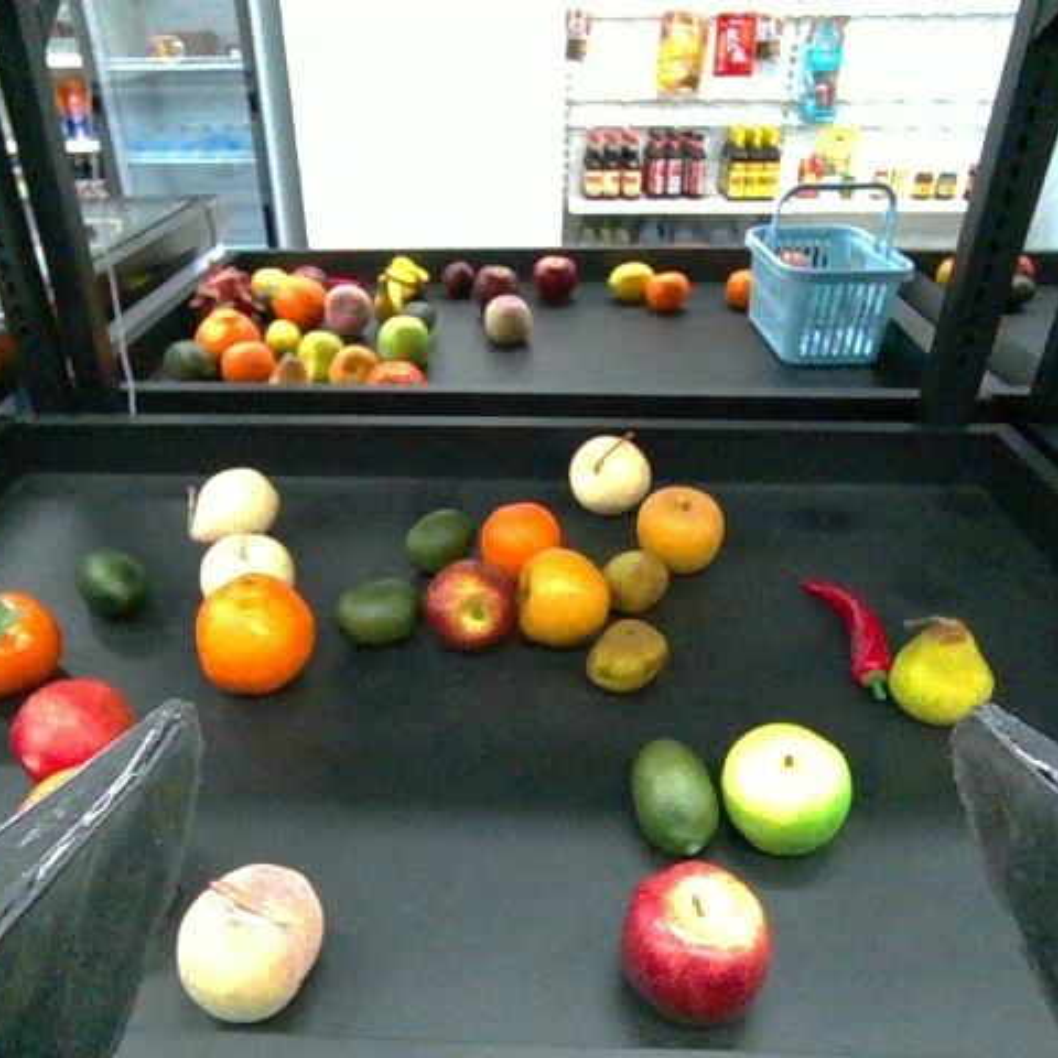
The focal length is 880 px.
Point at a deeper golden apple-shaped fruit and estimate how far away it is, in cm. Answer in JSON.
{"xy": [679, 527], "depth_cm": 87.2}
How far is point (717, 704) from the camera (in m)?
0.72
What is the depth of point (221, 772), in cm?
66.6
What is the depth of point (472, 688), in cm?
74.2
